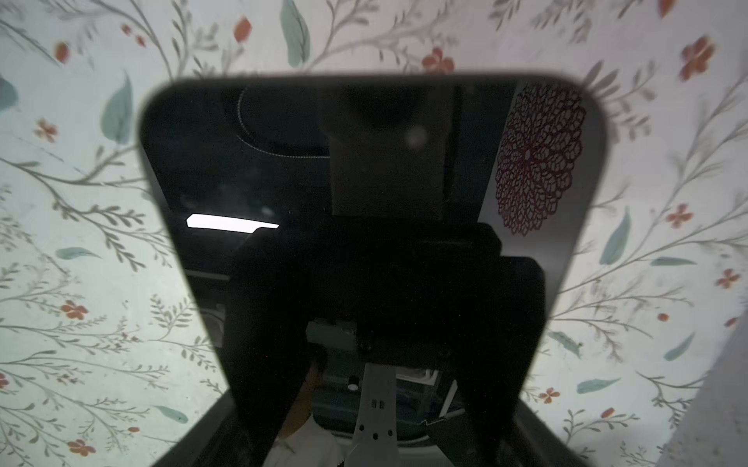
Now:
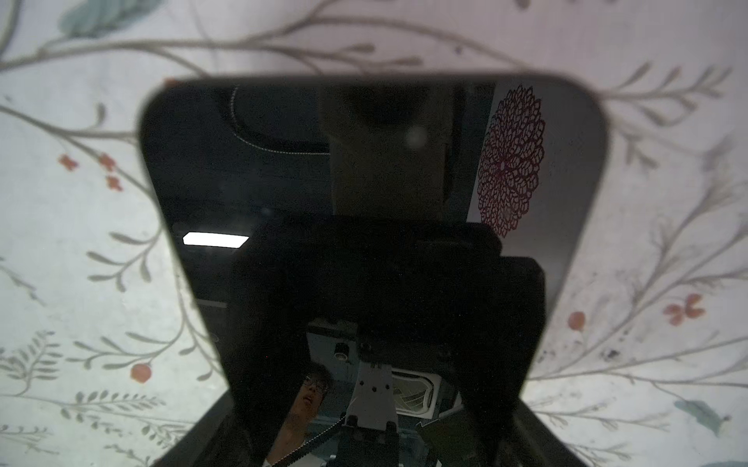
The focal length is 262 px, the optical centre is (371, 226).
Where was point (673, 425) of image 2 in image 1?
[552, 351]
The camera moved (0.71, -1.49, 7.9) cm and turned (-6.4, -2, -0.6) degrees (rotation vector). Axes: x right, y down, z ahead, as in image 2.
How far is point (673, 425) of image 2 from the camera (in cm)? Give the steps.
Match in image 1: (552, 351)
Lens distortion: small, but non-square pixels can throw off triangulation
Depth by eye ≈ 10.9 cm
